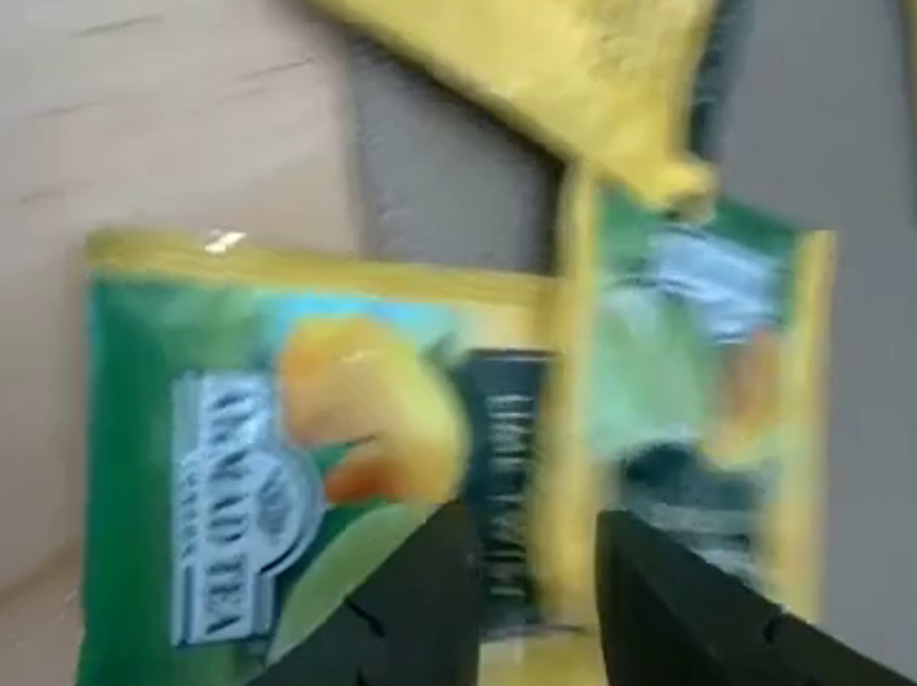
**Question:** Making a two-panel strip of the yellow lemon-and-lime tea packet seen at (362, 364) and the yellow mango packet seen at (680, 439) arranged as they are in the photo, which panel goes on the right, the yellow mango packet seen at (680, 439) or the yellow lemon-and-lime tea packet seen at (362, 364)?
**Answer:** the yellow mango packet

**Question:** Which half of the photo should I crop off to remove the yellow mango packet seen at (680, 439), left or right?
**Answer:** right

